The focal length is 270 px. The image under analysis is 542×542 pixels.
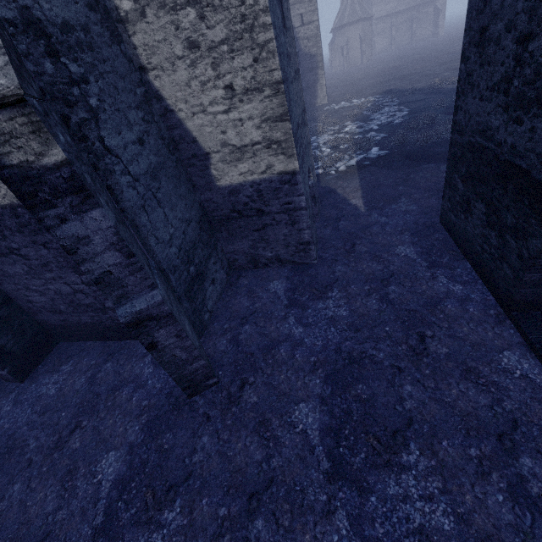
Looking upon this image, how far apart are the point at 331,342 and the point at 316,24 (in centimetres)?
3046

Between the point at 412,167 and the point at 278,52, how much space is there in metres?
7.97

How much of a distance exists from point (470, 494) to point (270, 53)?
6.89 meters

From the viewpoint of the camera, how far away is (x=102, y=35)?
14.0 ft

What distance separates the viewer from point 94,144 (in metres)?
3.94

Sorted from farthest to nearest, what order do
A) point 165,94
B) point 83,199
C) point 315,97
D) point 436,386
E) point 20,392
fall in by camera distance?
1. point 315,97
2. point 20,392
3. point 165,94
4. point 436,386
5. point 83,199

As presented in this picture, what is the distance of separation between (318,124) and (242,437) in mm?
19757

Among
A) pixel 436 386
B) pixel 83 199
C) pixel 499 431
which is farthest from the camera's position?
pixel 436 386

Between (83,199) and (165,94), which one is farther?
(165,94)

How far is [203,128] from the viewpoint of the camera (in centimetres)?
559

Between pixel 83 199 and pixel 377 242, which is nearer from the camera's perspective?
pixel 83 199

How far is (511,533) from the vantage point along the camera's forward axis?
9.32 feet

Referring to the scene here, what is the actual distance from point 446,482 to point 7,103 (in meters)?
6.07

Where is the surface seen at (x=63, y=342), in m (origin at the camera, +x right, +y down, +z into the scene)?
(-5.64, 1.94, 7.36)

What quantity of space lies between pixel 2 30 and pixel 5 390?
24.3ft

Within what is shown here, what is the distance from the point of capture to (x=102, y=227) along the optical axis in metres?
3.21

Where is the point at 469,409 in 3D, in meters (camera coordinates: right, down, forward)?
(2.79, 1.94, 3.80)

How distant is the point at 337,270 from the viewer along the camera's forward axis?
685cm

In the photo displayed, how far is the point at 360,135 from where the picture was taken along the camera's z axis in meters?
15.7

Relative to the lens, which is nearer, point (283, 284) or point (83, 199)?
point (83, 199)

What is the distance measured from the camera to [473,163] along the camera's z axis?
203 inches

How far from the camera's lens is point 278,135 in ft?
17.8

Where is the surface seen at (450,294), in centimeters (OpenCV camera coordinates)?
(360, 47, 541)
